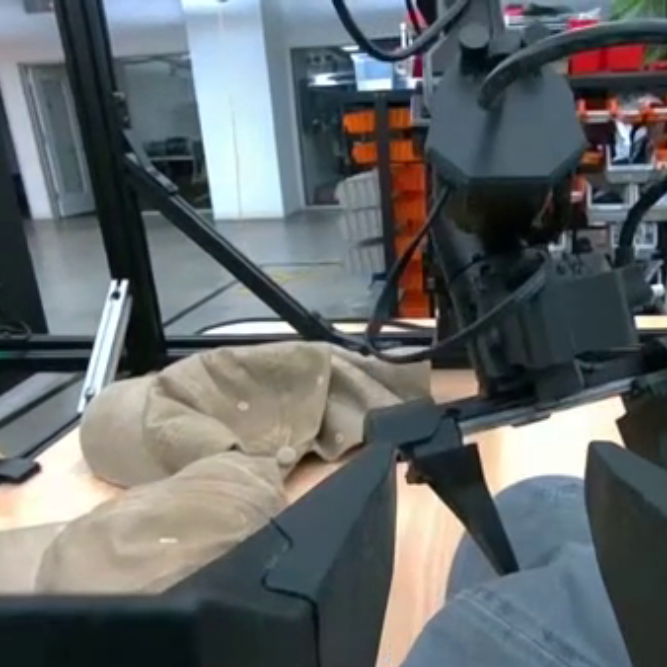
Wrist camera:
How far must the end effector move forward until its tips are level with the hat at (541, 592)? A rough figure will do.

11 cm

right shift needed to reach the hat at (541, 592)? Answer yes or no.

yes

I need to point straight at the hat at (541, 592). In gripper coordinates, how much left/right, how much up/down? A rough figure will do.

4 cm to the right and 12 cm down

